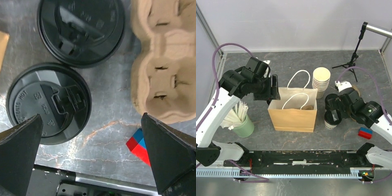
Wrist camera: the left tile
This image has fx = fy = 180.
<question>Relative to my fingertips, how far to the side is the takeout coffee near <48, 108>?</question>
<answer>That's 1.7 in to the left.</answer>
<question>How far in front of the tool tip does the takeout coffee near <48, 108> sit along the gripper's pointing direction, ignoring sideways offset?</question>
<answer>Something like 1.0 in.</answer>
